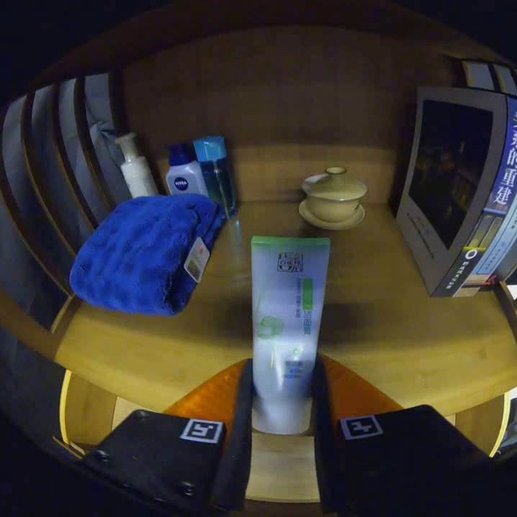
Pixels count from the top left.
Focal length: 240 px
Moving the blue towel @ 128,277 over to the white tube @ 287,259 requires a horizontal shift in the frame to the right.
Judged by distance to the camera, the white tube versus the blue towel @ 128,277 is closer.
